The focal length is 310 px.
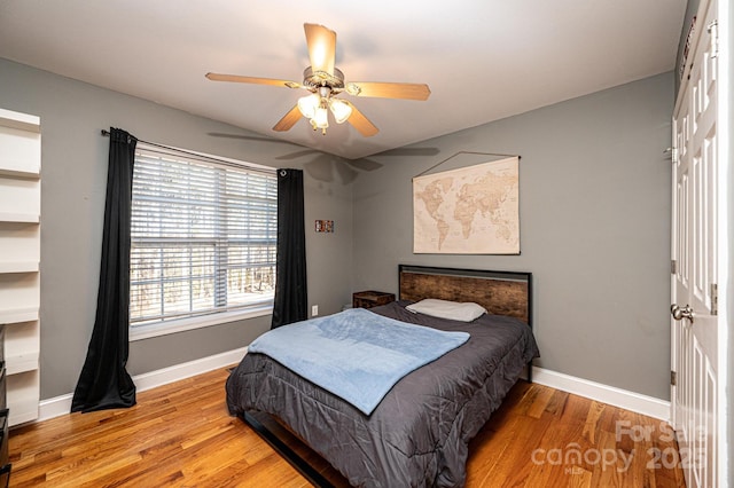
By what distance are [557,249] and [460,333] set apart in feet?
4.21

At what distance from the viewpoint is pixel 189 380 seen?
2.90 meters

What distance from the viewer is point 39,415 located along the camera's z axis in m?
2.21

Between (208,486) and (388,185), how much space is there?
340 cm

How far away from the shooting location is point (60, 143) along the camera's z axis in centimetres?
231

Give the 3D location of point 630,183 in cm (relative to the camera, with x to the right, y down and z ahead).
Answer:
(205, -47, 239)

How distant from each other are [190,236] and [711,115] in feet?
11.6

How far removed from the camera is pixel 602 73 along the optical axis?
2.28 metres

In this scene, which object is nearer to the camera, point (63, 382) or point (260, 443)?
point (260, 443)

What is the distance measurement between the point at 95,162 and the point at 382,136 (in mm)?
2669

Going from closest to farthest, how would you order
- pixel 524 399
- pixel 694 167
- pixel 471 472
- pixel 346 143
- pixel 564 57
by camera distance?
pixel 694 167 → pixel 471 472 → pixel 564 57 → pixel 524 399 → pixel 346 143

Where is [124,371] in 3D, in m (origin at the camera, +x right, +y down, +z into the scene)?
(-1.97, 1.04, 2.49)

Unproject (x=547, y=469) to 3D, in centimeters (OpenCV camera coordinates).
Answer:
(103, 129, 175)

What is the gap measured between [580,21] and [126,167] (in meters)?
3.37

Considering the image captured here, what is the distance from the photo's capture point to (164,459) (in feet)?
6.01

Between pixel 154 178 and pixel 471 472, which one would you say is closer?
pixel 471 472

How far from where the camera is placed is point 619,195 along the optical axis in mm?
2434

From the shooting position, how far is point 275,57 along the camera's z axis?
6.77ft

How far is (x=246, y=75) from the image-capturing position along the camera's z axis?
2283 mm

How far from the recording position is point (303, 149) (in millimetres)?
3889

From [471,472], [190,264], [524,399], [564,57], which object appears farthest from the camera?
[190,264]

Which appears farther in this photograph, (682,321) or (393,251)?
(393,251)

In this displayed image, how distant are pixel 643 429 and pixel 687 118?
2030mm
